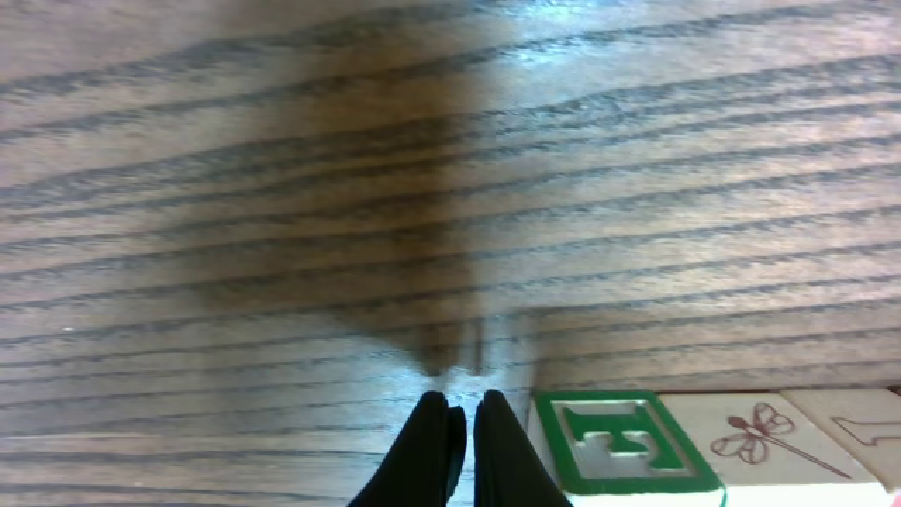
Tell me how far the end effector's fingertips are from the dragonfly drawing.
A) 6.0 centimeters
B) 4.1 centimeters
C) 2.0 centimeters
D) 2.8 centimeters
A
